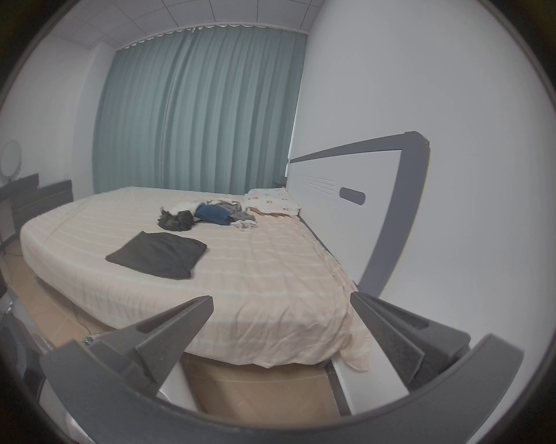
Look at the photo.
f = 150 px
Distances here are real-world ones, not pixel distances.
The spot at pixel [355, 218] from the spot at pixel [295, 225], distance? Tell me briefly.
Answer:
~49.3 cm
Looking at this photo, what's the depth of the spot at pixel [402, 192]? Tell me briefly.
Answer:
The spot at pixel [402, 192] sits about 27.0 cm away.
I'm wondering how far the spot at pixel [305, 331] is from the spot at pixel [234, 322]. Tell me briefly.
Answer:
I get 17.8 cm.
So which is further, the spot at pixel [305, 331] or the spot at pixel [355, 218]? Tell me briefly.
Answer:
That would be the spot at pixel [355, 218].
